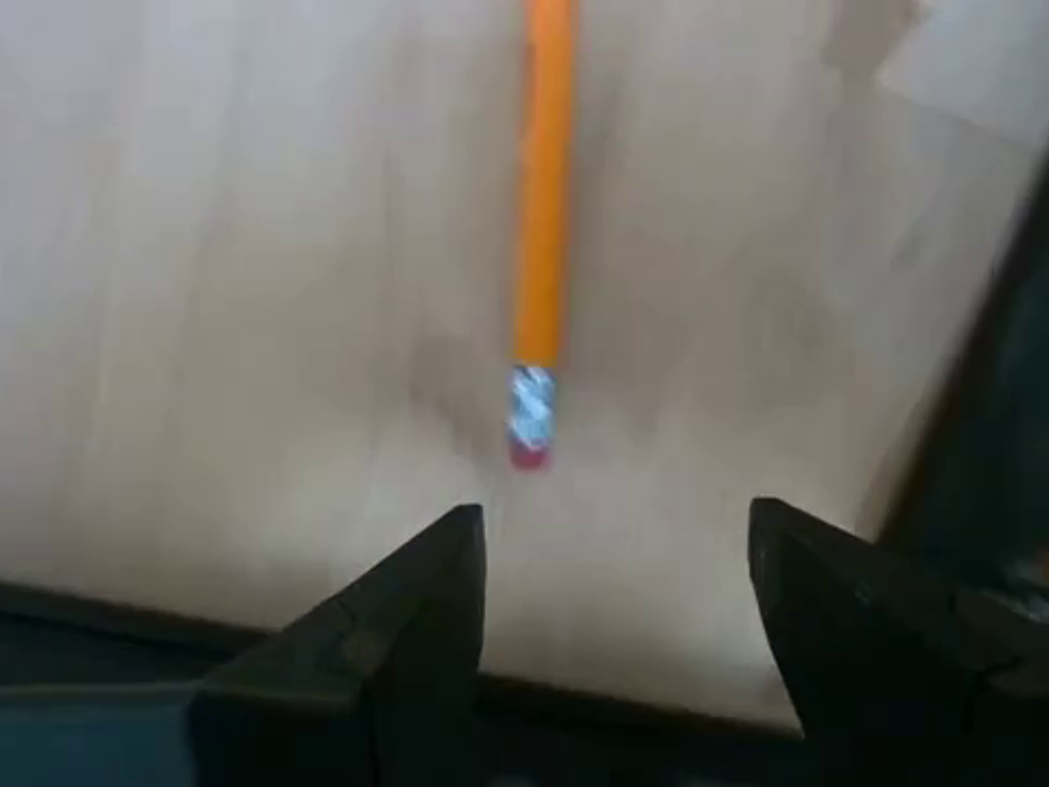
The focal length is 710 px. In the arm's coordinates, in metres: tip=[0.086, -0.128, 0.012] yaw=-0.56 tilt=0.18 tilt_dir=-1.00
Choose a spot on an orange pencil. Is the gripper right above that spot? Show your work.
Orange pencil: pixel (532, 302)
Where the gripper would land: (594, 485)
Offset right in the image ≈ -0.011 m
Offset up in the image ≈ 0.032 m
Image right, in the arm's axes = (cos(yaw), sin(yaw)) = (cos(-0.56), sin(-0.56)) = (0.847, -0.531)
Image up, in the arm's axes = (-sin(yaw), cos(yaw)) = (0.531, 0.847)
Move = offset right * image right + offset up * image up = -0.011 * (0.847, -0.531) + 0.032 * (0.531, 0.847) = (0.008, 0.033) m
Goal = tip + move = (0.086, -0.128) + (0.008, 0.033) = (0.094, -0.095) m
Distance to move = sqrt(0.008^2 + 0.033^2) = 0.034 m
Lined up (within 0.02 m)? 0.034 >= 0.02, so no
